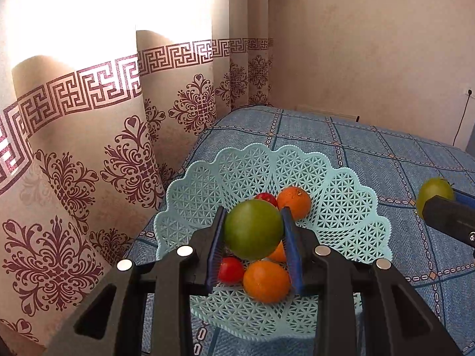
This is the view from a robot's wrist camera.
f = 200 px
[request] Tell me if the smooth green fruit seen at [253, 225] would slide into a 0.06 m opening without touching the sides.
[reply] yes
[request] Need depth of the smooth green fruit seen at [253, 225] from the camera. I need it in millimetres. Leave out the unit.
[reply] 99
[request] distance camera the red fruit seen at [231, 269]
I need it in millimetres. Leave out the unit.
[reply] 154
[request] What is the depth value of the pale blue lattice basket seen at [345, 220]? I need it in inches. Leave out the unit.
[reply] 8.1
